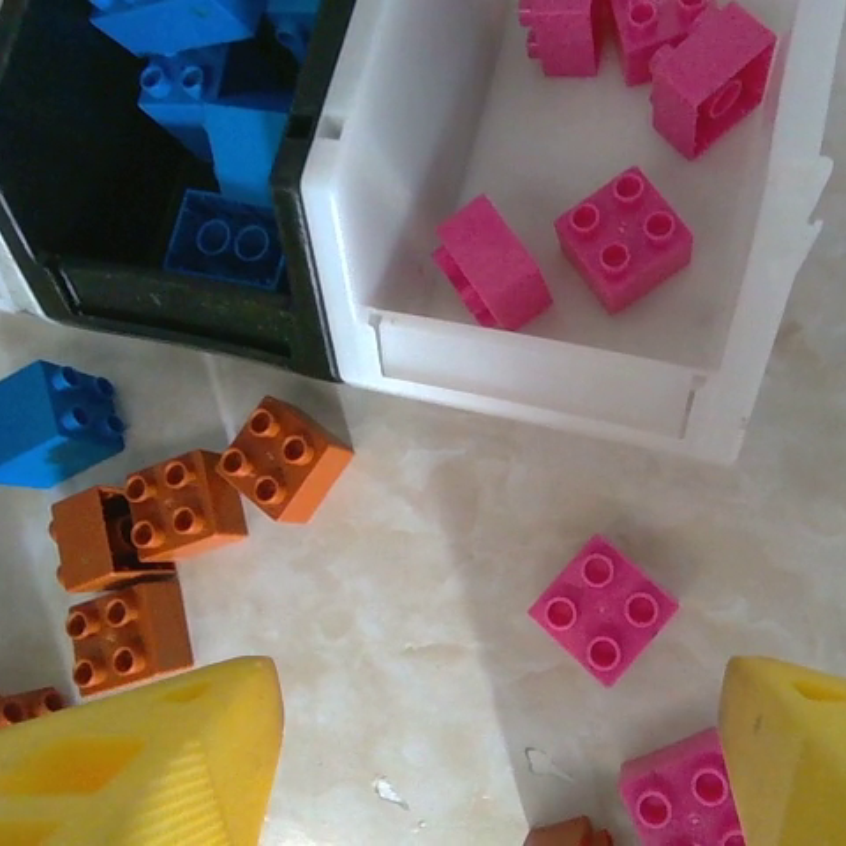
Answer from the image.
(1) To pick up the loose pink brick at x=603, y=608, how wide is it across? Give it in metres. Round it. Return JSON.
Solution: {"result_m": 0.03}
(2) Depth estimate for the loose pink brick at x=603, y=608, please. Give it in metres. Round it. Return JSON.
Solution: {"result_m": 0.20}
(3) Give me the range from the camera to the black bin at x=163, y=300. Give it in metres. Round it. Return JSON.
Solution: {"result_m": 0.23}
